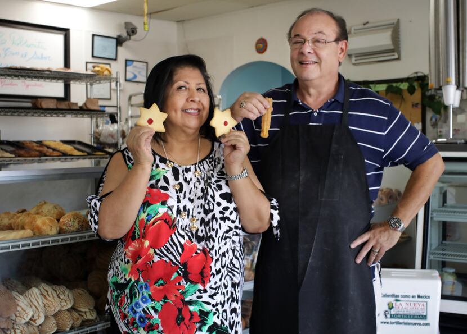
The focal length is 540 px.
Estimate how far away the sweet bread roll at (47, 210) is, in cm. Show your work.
Endpoints: (34, 206), (64, 214)
Real size ≈ 13.2 cm
Size in pixels = √((64 - 34)² + (214 - 206)²) = 31 px
Distance from the camera = focal length · real size / size in pixels = 540 · 13.2 / 31 = 229.9 cm
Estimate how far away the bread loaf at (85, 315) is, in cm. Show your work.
Endpoints: (76, 312), (96, 311)
Real size ≈ 8.0 cm
Size in pixels = √((96 - 76)² + (312 - 311)²) = 20 px
Distance from the camera = focal length · real size / size in pixels = 540 · 8.0 / 20 = 216.0 cm
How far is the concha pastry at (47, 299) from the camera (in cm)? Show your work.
Endpoints: (42, 282), (52, 315)
Real size ≈ 13.3 cm
Size in pixels = √((52 - 42)² + (315 - 282)²) = 34 px
Distance from the camera = focal length · real size / size in pixels = 540 · 13.3 / 34 = 211.2 cm
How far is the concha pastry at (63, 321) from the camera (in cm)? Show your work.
Endpoints: (60, 310), (66, 331)
Real size ≈ 8.4 cm
Size in pixels = √((66 - 60)² + (331 - 310)²) = 22 px
Distance from the camera = focal length · real size / size in pixels = 540 · 8.4 / 22 = 206.2 cm
